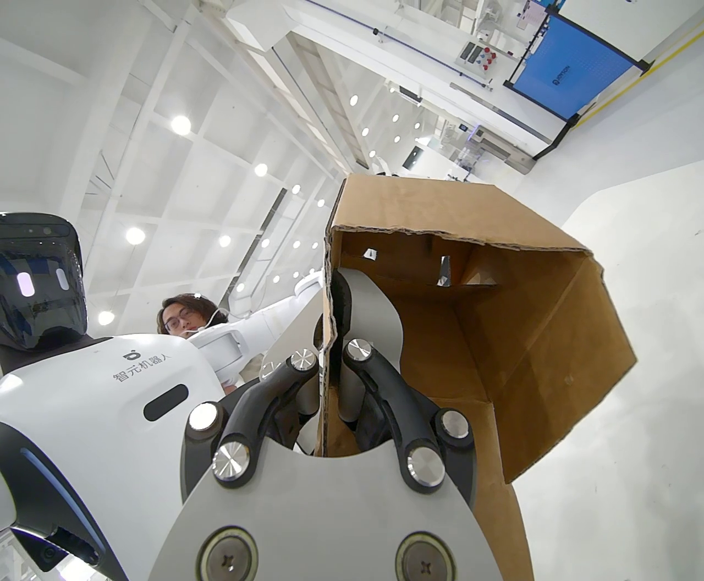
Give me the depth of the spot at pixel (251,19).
~2.345 m.
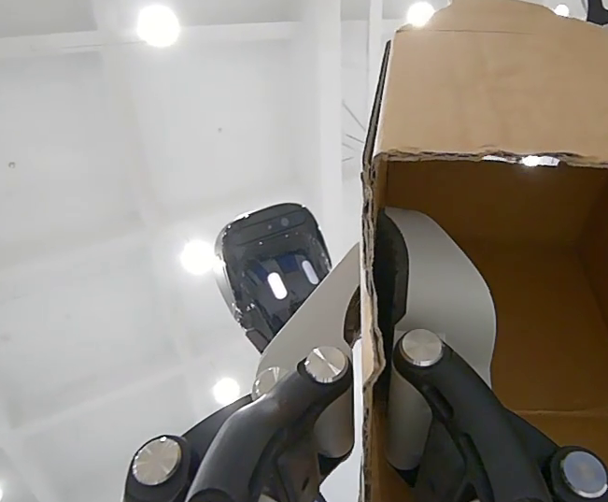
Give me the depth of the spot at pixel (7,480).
~4.660 m.
